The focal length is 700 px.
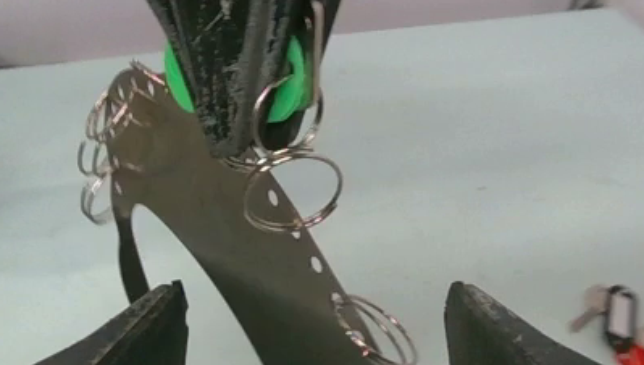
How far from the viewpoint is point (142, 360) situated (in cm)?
10.7

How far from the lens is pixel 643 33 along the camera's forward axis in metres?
0.802

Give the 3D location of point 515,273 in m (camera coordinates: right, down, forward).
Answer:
(0.138, 0.065, 0.492)

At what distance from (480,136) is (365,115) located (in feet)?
0.341

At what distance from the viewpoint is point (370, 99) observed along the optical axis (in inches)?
25.90

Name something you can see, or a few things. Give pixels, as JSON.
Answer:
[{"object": "hoop", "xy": [275, 297]}]

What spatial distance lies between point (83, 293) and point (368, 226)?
0.679ft

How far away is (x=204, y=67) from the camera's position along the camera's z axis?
14.2cm

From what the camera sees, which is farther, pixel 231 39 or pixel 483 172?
pixel 483 172

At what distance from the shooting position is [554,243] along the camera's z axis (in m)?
0.519

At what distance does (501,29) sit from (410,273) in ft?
1.329

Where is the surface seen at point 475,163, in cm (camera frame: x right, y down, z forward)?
(12.9, -1.5, 59.0)

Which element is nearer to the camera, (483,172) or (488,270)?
(488,270)

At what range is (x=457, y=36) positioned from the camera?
766 millimetres

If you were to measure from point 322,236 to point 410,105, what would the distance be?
0.653ft

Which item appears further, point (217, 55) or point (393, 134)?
point (393, 134)

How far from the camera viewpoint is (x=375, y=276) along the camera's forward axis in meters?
0.479

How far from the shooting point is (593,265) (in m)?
0.503
